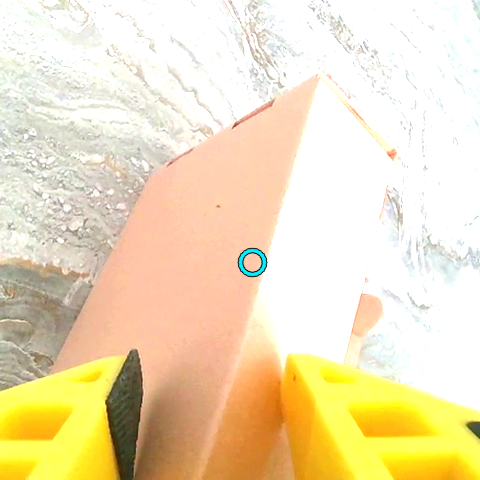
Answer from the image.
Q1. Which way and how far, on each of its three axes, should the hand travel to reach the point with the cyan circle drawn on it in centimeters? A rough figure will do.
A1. To get to the point with the cyan circle drawn on it: 1cm to the right, 2cm up and 2cm forward.

